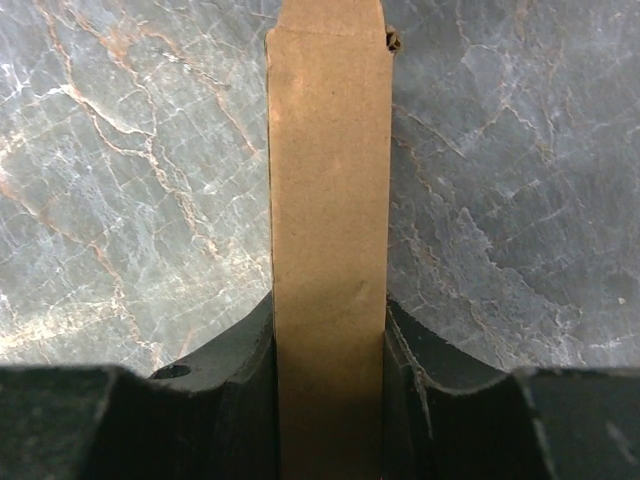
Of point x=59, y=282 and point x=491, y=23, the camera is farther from point x=59, y=282.
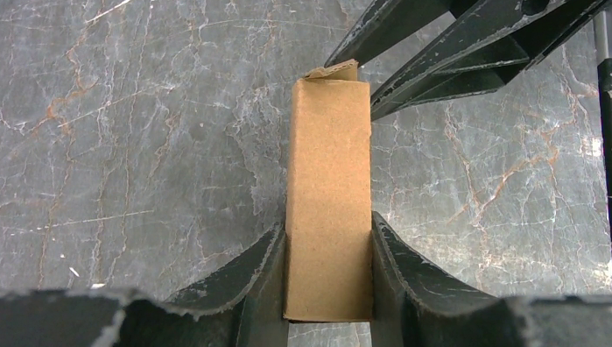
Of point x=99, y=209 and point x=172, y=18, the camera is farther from point x=172, y=18.
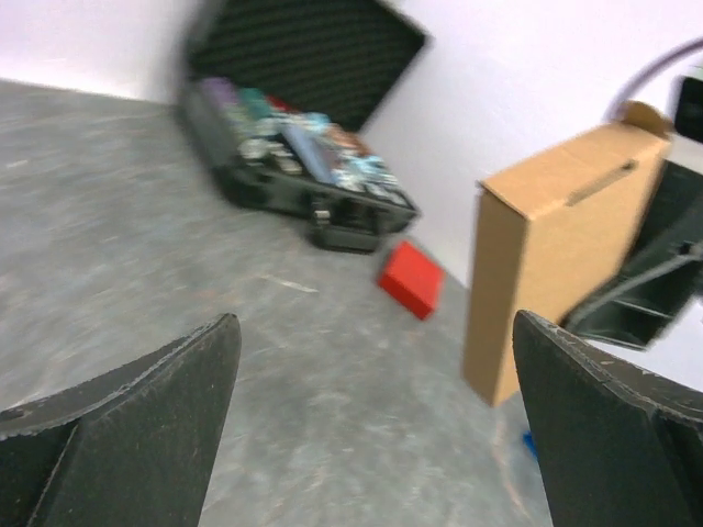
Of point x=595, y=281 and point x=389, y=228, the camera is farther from point x=389, y=228.
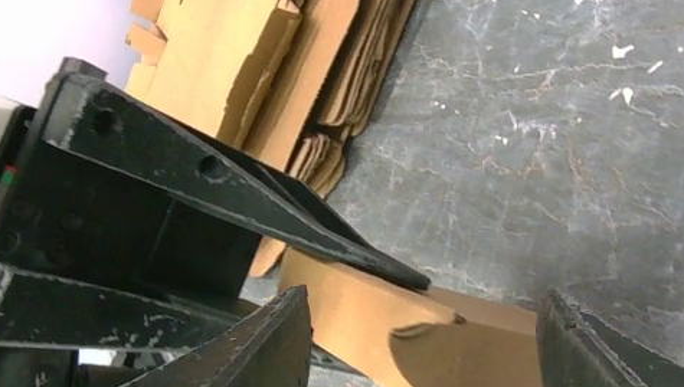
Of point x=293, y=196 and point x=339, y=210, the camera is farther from point x=339, y=210.
